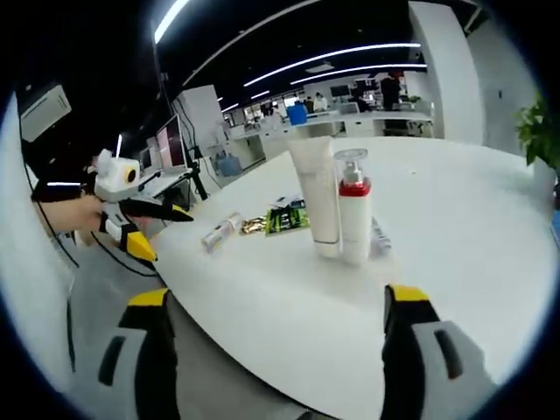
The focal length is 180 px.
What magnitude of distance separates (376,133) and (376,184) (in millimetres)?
2154

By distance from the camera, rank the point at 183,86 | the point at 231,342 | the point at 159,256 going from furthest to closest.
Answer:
1. the point at 183,86
2. the point at 159,256
3. the point at 231,342

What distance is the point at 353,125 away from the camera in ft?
6.700

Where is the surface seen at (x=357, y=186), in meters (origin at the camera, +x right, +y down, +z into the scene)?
(0.090, -0.025, 0.195)

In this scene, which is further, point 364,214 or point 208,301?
point 208,301

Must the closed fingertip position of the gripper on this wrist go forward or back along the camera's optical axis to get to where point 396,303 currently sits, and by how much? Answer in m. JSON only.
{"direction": "back", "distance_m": 0.058}

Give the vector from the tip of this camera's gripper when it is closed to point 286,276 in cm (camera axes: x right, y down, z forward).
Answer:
(0.1, 5.0, 14.7)

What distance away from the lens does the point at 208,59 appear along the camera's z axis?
2607mm

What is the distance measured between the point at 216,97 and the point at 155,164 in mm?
3949

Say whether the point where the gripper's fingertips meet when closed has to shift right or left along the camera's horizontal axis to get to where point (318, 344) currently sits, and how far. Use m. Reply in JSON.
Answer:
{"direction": "right", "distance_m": 0.034}

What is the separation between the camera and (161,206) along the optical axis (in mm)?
280

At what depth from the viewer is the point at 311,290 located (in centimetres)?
23.8

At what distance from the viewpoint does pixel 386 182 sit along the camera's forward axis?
1.435ft

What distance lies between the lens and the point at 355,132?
6.794ft

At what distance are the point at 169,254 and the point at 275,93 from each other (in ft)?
19.339

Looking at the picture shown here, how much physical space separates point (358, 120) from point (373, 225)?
7.307 feet

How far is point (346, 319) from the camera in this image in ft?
0.599

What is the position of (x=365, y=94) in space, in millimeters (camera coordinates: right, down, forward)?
(2204, -2934, 3629)

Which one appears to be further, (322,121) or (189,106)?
(189,106)

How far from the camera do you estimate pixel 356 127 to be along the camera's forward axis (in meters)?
2.034

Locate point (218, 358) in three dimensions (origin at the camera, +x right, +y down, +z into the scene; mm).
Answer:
(-78, 194, 170)

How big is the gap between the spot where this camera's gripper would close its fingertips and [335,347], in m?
0.115

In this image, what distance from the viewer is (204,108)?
3980 millimetres

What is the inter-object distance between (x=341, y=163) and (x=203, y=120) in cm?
484.8

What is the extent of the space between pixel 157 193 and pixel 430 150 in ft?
3.707

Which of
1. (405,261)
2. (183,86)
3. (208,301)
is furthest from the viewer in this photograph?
(183,86)

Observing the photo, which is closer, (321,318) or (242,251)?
(321,318)
